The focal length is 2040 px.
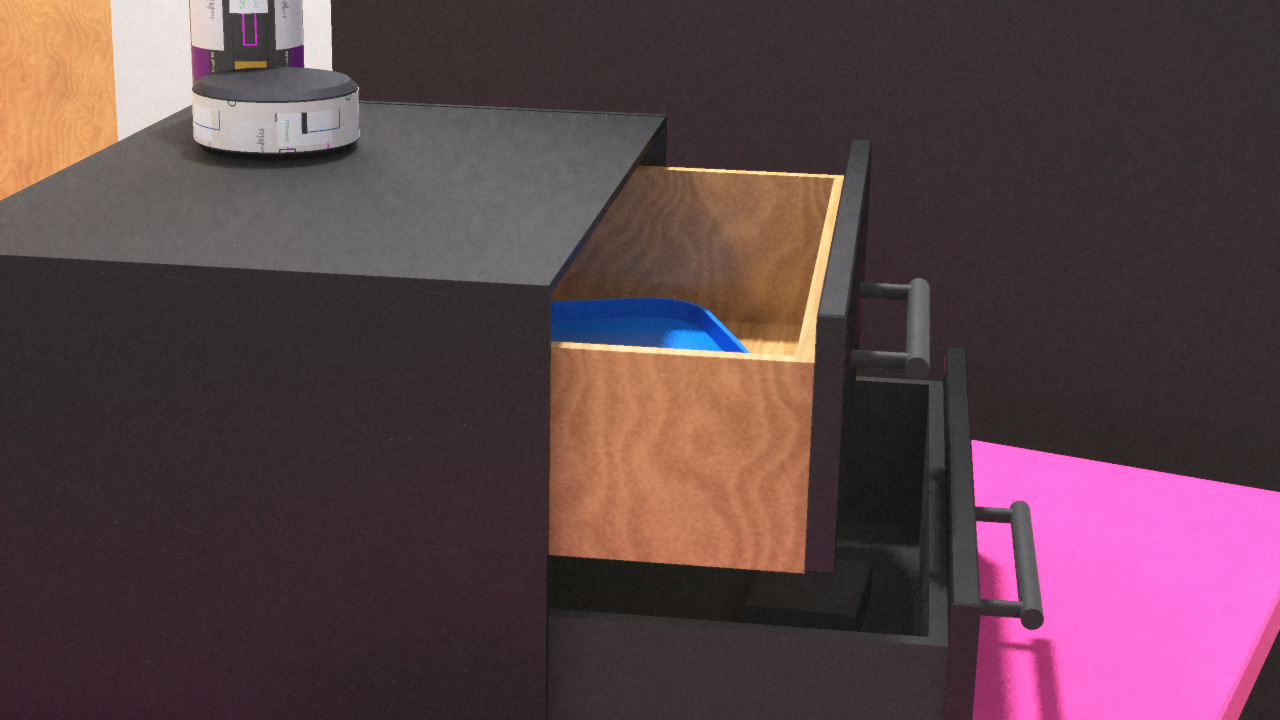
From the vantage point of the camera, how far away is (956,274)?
1.449m

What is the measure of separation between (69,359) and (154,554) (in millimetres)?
91

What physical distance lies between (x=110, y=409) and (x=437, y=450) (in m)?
0.140

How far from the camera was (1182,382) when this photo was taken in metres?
1.397

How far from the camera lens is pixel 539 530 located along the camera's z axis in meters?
0.842

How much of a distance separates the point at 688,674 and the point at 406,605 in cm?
12.2

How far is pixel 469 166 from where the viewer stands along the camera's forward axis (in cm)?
102.8

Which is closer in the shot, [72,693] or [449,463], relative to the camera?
[449,463]

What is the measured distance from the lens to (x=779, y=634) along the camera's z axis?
2.794 feet

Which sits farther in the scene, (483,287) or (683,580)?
(683,580)

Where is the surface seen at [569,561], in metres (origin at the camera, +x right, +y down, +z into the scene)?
(-0.040, 0.113, 1.146)

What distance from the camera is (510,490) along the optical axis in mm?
838

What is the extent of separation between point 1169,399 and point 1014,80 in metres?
0.244

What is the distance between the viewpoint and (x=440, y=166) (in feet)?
3.367

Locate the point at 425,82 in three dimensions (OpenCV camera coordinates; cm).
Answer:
(-16.8, -21.8, 160.3)

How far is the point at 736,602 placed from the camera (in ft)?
3.598

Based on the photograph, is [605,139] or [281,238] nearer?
[281,238]
